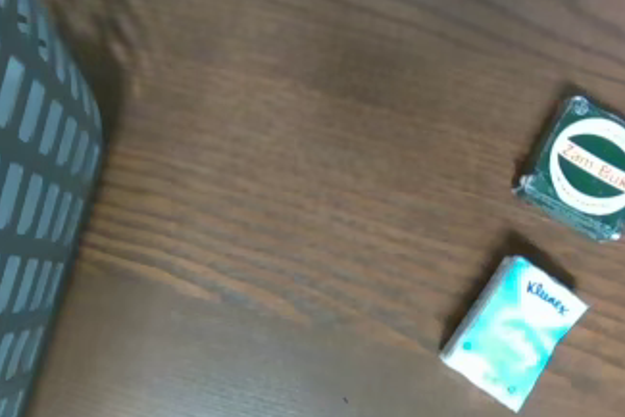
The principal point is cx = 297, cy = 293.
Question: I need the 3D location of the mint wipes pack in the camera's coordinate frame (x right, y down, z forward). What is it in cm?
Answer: (12.7, 1.0, 34.8)

